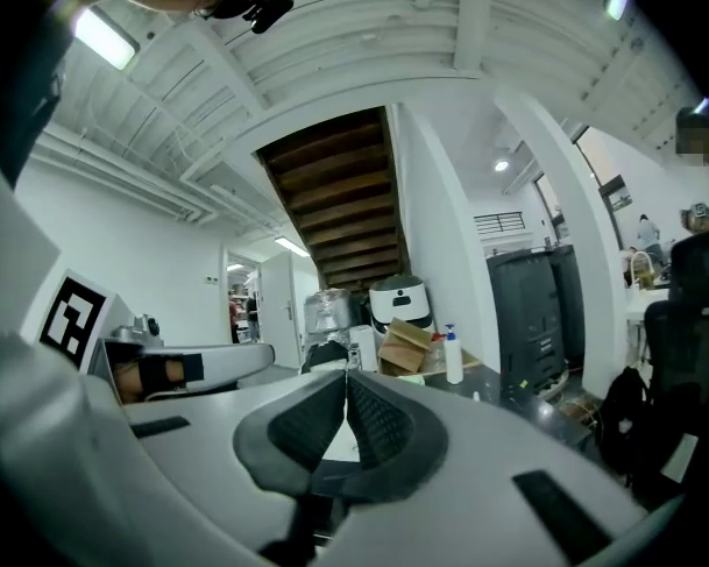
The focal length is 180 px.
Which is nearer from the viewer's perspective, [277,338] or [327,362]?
[327,362]

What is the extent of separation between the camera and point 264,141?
1188 mm

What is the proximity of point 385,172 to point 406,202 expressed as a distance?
18.26 inches

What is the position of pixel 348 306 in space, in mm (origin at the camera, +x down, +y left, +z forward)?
(244, 61, 1826)

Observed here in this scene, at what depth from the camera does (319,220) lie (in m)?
2.024

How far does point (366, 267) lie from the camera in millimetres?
2764

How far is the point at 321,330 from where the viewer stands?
5.594ft

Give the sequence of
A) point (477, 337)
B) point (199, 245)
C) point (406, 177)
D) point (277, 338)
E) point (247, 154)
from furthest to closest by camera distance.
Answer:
point (277, 338) → point (199, 245) → point (406, 177) → point (247, 154) → point (477, 337)

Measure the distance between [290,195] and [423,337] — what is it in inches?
78.71

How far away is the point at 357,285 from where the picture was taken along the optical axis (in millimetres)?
2724

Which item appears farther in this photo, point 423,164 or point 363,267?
point 363,267

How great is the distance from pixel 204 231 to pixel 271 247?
1.710 meters

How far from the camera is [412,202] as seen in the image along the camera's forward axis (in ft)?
5.638

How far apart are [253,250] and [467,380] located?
3.599m

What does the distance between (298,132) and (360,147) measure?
0.623 metres

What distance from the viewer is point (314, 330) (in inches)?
67.85

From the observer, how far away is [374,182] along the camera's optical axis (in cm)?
170.3

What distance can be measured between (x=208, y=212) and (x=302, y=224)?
4.189 feet

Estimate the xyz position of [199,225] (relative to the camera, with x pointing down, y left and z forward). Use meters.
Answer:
(-0.814, 2.140, 1.884)

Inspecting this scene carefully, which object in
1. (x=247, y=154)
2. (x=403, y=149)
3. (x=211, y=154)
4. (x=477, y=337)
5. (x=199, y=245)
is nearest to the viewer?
(x=477, y=337)

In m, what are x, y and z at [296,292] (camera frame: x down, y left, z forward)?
(0.162, 1.014, 2.964)

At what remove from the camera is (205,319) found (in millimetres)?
1862

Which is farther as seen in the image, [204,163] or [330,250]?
[330,250]
